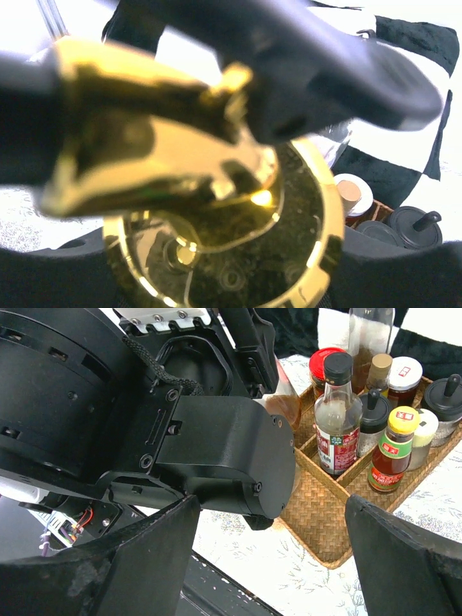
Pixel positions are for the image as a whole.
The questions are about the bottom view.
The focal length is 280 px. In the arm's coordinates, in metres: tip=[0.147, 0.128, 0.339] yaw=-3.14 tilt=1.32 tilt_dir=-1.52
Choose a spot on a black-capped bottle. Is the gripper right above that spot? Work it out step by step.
Black-capped bottle: pixel (336, 417)
Spot straight below the gripper: (270, 499)
Offset right in the picture ≈ 0.049 m
Offset up in the picture ≈ 0.154 m
Picture right, in the arm's axes = (cos(yaw), sin(yaw)) = (cos(-3.14), sin(-3.14)) = (-1.000, -0.002)
Picture up, in the arm's axes = (-sin(yaw), cos(yaw)) = (0.002, -1.000)
Move = offset right · picture right + offset up · picture up = 0.049 · (-1.000, -0.002) + 0.154 · (0.002, -1.000) = (-0.049, -0.154) m
Goal = tip + move = (0.147, 0.128) + (-0.049, -0.154) = (0.098, -0.026) m
Distance to move = √((-0.049)² + (-0.154)²) = 0.162 m
Lined up (within 0.02 m)? 0.162 ≥ 0.02, so no
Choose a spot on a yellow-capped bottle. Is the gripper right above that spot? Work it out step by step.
Yellow-capped bottle: pixel (393, 443)
Spot straight below the gripper: (270, 499)
Offset right in the picture ≈ 0.114 m
Offset up in the picture ≈ 0.122 m
Picture right, in the arm's axes = (cos(yaw), sin(yaw)) = (cos(-3.14), sin(-3.14)) = (-1.000, -0.002)
Picture up, in the arm's axes = (-sin(yaw), cos(yaw)) = (0.002, -1.000)
Move = offset right · picture right + offset up · picture up = 0.114 · (-1.000, -0.002) + 0.122 · (0.002, -1.000) = (-0.114, -0.122) m
Goal = tip + move = (0.147, 0.128) + (-0.114, -0.122) = (0.033, 0.006) m
Distance to move = √((-0.114)² + (-0.122)²) = 0.167 m
Lined up (within 0.02 m)? 0.167 ≥ 0.02, so no
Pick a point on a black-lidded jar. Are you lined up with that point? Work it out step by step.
Black-lidded jar: pixel (446, 401)
Spot straight below the gripper: (270, 499)
Offset right in the picture ≈ 0.210 m
Offset up in the picture ≈ 0.205 m
Picture right, in the arm's axes = (cos(yaw), sin(yaw)) = (cos(-3.14), sin(-3.14)) = (-1.000, -0.002)
Picture up, in the arm's axes = (-sin(yaw), cos(yaw)) = (0.002, -1.000)
Move = offset right · picture right + offset up · picture up = 0.210 · (-1.000, -0.002) + 0.205 · (0.002, -1.000) = (-0.210, -0.205) m
Goal = tip + move = (0.147, 0.128) + (-0.210, -0.205) = (-0.063, -0.077) m
Distance to move = √((-0.210)² + (-0.205)²) = 0.293 m
Lined up (within 0.02 m)? 0.293 ≥ 0.02, so no
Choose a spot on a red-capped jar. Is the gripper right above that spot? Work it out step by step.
Red-capped jar: pixel (317, 364)
Spot straight below the gripper: (270, 499)
Offset right in the picture ≈ 0.032 m
Offset up in the picture ≈ 0.287 m
Picture right, in the arm's axes = (cos(yaw), sin(yaw)) = (cos(-3.14), sin(-3.14)) = (-1.000, -0.002)
Picture up, in the arm's axes = (-sin(yaw), cos(yaw)) = (0.002, -1.000)
Move = offset right · picture right + offset up · picture up = 0.032 · (-1.000, -0.002) + 0.287 · (0.002, -1.000) = (-0.031, -0.287) m
Goal = tip + move = (0.147, 0.128) + (-0.031, -0.287) = (0.116, -0.159) m
Distance to move = √((-0.031)² + (-0.287)²) = 0.289 m
Lined up (within 0.02 m)? 0.289 ≥ 0.02, so no
